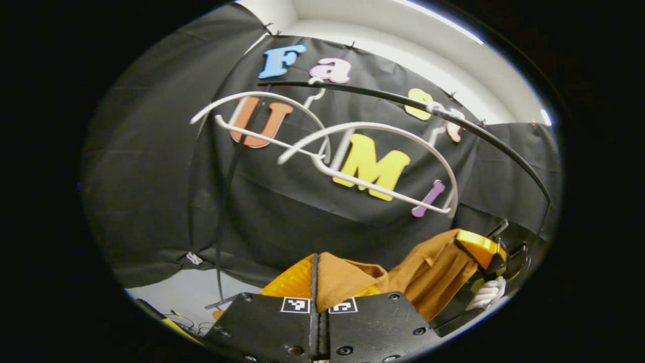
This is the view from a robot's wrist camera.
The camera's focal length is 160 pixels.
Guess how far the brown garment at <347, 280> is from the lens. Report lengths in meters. Depth: 0.086 meters.
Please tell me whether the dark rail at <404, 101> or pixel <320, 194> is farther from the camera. I think pixel <320, 194>.
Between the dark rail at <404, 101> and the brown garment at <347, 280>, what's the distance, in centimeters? 27.5 centimeters
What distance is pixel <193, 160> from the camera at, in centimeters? It's about 69.8 centimeters away.
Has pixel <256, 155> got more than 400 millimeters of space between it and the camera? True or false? true
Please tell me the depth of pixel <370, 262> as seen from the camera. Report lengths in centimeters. It's 85.5 centimeters away.
